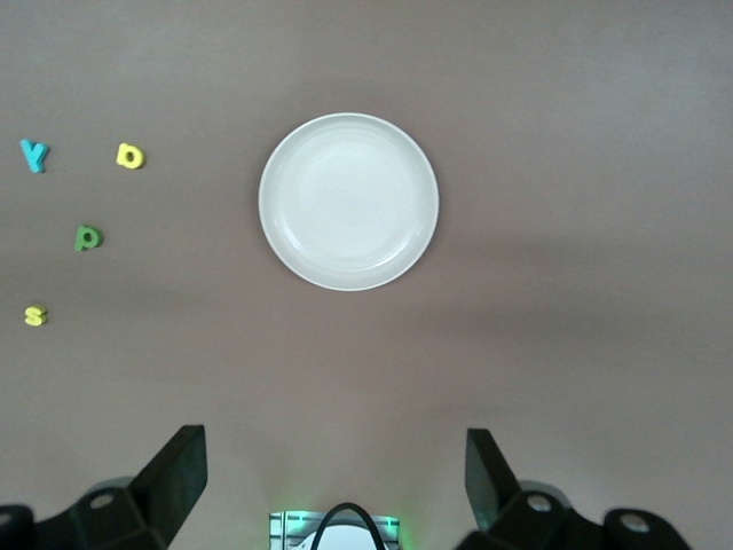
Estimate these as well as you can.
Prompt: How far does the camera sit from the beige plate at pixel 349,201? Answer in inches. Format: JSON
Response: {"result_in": 20.1}

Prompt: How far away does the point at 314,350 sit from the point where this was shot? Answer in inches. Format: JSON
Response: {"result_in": 22.8}

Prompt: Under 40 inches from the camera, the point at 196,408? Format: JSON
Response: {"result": true}

